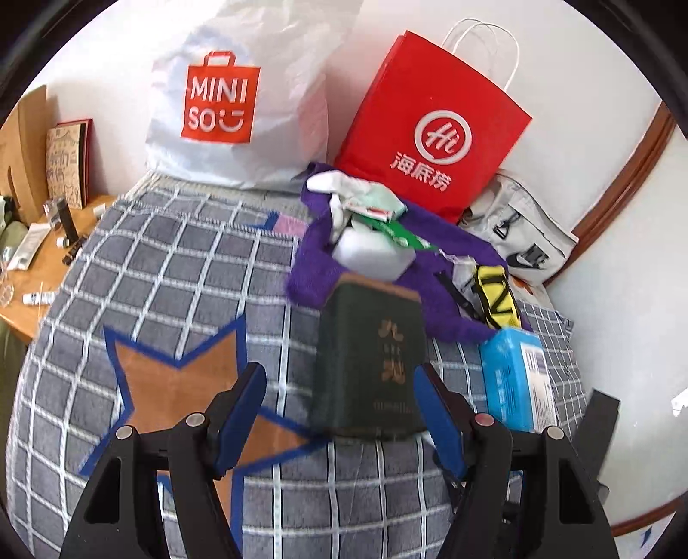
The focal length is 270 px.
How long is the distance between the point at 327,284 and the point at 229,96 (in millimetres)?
210

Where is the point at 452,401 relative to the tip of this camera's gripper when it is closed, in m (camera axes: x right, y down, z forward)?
(0.041, 0.002, -0.047)

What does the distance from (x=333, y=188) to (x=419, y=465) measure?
313mm

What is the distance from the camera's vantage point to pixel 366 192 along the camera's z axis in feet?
1.086

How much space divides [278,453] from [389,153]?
37.6 cm

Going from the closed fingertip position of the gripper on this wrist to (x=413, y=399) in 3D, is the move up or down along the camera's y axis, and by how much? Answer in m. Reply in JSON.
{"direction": "down", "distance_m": 0.034}

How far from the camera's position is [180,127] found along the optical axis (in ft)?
0.686

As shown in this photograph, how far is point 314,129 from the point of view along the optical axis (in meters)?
0.266

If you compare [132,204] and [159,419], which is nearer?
[159,419]

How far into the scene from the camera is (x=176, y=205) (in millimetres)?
251

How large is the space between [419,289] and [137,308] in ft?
1.025

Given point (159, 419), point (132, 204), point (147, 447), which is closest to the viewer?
point (147, 447)

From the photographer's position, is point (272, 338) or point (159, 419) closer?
point (159, 419)

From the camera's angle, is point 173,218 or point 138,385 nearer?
point 138,385

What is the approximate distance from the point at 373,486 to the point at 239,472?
0.106m

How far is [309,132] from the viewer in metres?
0.261

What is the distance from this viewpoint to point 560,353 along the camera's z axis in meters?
0.425

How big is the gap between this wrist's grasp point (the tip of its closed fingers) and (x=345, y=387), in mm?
33

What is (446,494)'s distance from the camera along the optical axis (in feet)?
0.615

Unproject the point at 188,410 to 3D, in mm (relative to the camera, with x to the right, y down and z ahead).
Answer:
(-111, 82, 158)

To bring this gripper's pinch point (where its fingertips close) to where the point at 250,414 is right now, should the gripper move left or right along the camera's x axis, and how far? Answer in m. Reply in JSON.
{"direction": "left", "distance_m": 0.034}

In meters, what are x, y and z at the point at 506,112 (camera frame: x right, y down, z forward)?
(0.237, -0.265, 0.249)

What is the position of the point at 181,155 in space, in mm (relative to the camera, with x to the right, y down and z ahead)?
(-194, -175, 246)

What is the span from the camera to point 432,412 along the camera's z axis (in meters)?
0.090

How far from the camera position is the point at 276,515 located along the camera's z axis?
13.7cm

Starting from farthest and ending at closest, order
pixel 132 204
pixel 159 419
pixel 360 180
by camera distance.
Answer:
1. pixel 360 180
2. pixel 132 204
3. pixel 159 419

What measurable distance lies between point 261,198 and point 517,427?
40.8cm
